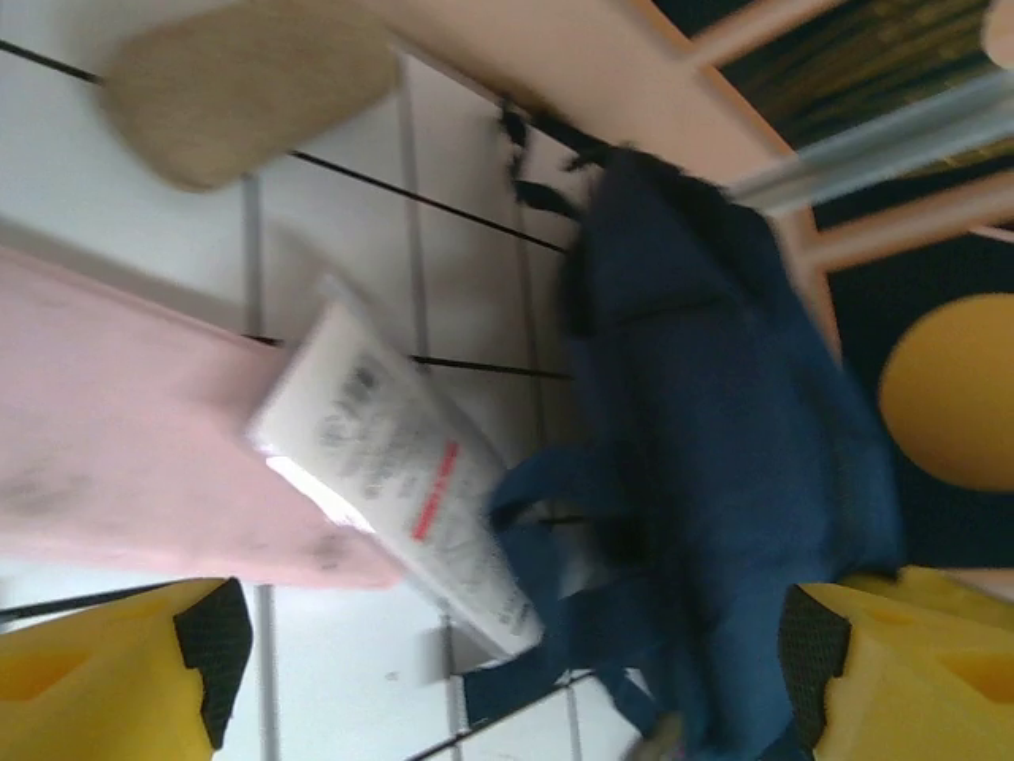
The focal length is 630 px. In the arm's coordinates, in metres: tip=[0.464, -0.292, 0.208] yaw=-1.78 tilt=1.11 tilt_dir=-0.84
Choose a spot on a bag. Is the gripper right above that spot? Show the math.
Bag: at (731, 482)
Where the gripper would land: (79, 606)
Offset right in the picture ≈ 0.115 m
Offset up in the picture ≈ 0.037 m
Picture right, in the arm's axes = (cos(yaw), sin(yaw)) = (cos(-1.78), sin(-1.78)) = (-0.208, -0.978)
Picture up, in the arm's axes = (-sin(yaw), cos(yaw)) = (0.978, -0.208)
Move = offset right · picture right + offset up · picture up = 0.115 · (-0.208, -0.978) + 0.037 · (0.978, -0.208) = (0.012, -0.120) m
Goal = tip + move = (0.464, -0.292) + (0.012, -0.120) = (0.476, -0.412) m
Length of the move = √(0.012² + (-0.120)²) = 0.121 m
Lined up (within 0.02 m)? 0.121 ≥ 0.02, so no
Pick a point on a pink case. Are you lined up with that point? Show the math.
Pink case: at (132, 471)
Where the gripper would land: (79, 606)
Offset right in the picture ≈ -0.002 m
Offset up in the picture ≈ 0.043 m
Picture right, in the arm's axes = (cos(yaw), sin(yaw)) = (cos(-1.78), sin(-1.78)) = (-0.208, -0.978)
Picture up, in the arm's axes = (-sin(yaw), cos(yaw)) = (0.978, -0.208)
Move = offset right · picture right + offset up · picture up = -0.002 · (-0.208, -0.978) + 0.043 · (0.978, -0.208) = (0.042, -0.007) m
Goal = tip + move = (0.464, -0.292) + (0.042, -0.007) = (0.506, -0.299) m
Length of the move = √(0.042² + (-0.007)²) = 0.043 m
Lined up (within 0.02 m)? 0.043 ≥ 0.02, so no
